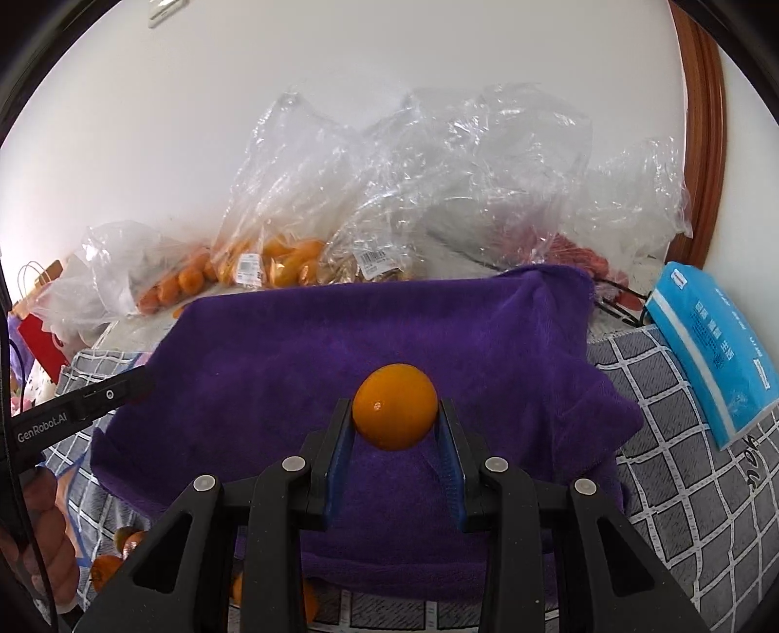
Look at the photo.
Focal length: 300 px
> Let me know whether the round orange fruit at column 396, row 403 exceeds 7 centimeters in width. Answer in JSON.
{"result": false}
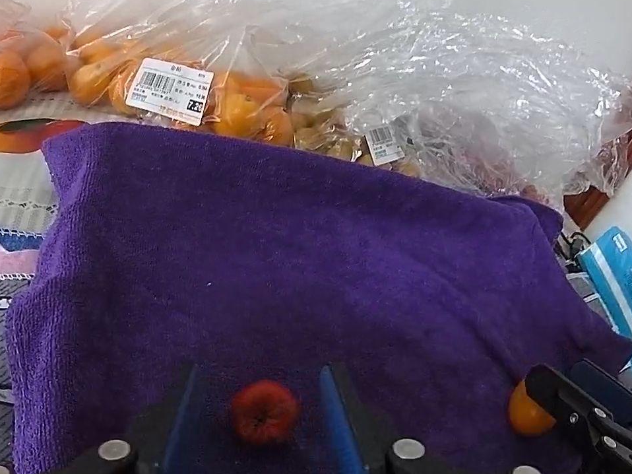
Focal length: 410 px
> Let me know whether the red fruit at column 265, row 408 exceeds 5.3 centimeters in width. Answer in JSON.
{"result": false}
